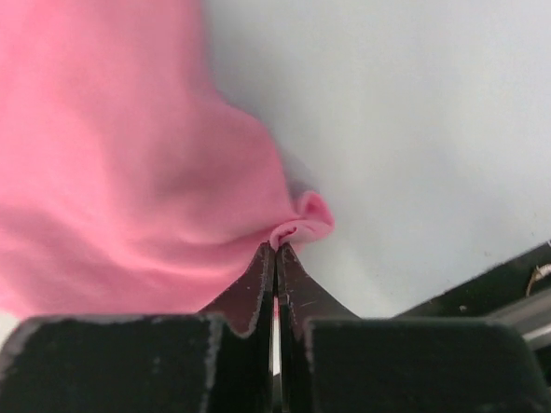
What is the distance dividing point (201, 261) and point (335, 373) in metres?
0.133

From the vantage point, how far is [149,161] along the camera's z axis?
146 millimetres

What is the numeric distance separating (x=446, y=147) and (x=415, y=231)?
0.121ft

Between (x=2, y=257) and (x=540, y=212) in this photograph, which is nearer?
(x=540, y=212)

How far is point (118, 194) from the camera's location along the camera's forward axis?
151 mm

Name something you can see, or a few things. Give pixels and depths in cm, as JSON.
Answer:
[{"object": "pink t-shirt", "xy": [306, 223], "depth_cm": 14.8}]

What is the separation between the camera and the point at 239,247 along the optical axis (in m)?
0.156

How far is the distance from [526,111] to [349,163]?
0.214ft

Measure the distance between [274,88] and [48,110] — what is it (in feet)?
0.295

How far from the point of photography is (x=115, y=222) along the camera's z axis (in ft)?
0.509

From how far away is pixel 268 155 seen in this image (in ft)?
0.466

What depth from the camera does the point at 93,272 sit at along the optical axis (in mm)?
171

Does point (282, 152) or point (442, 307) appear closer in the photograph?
point (282, 152)

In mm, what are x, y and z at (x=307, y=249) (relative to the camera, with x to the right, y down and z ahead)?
(14, 19, 162)

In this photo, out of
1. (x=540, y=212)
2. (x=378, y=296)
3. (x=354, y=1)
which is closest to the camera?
(x=354, y=1)

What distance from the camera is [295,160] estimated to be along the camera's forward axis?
0.146 metres

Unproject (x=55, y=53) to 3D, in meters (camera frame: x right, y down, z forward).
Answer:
(-0.081, -0.057, 0.135)

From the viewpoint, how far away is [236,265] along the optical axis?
159 millimetres
